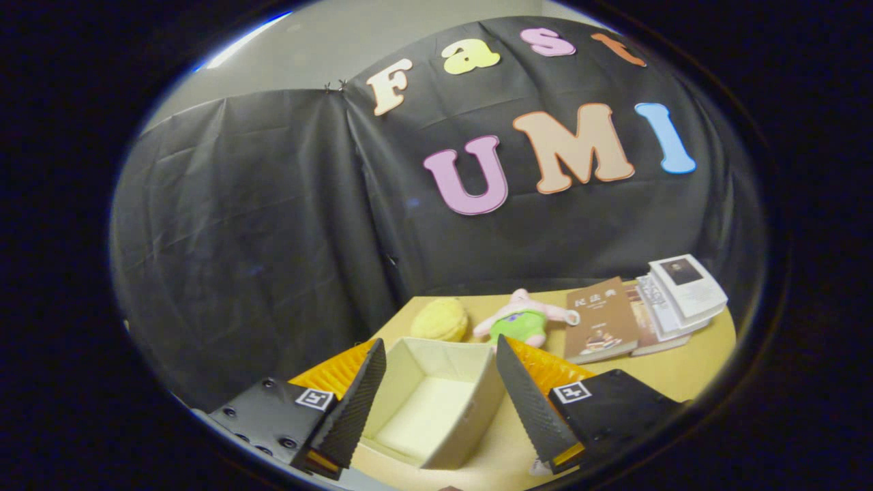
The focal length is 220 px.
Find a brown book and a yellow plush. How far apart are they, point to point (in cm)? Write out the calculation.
Brown book: pixel (602, 319), depth: about 38.7 cm
Yellow plush: pixel (440, 319), depth: about 55.2 cm
Difference across the image: about 36.3 cm
Depth difference = 55.2 - 38.7 = 16.5 cm
Distance = sqrt(difference across the image^2 + depth difference^2) = sqrt(36.3^2 + 16.5^2) = 39.9 cm
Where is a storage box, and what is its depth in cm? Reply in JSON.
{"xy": [430, 403], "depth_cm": 36.3}
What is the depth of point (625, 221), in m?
0.56
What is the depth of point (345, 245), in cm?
87.1
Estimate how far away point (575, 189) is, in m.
0.62
